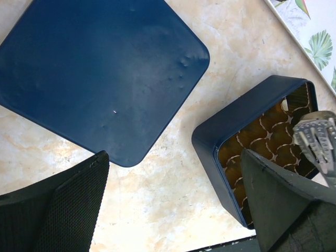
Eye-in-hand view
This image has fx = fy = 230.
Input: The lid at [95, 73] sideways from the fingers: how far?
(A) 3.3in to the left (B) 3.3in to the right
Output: A
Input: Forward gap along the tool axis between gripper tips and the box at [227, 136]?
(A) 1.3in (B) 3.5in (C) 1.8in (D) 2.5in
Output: B
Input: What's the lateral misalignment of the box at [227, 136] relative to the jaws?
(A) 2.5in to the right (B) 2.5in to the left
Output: A
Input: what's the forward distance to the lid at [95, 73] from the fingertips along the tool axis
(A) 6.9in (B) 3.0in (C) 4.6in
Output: C
